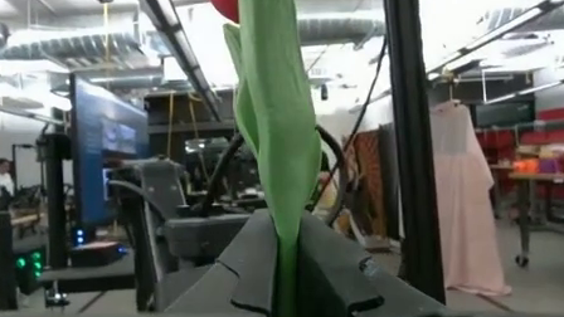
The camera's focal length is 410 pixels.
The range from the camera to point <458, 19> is 4.48 m.
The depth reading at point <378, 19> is 4.42 m.
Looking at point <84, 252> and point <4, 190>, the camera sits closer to point <84, 252>.
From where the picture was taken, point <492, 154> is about 5.76 m away.
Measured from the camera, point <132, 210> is 0.48 m away.
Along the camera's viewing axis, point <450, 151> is 3.80 m out.
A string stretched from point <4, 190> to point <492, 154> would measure 6.19 m.
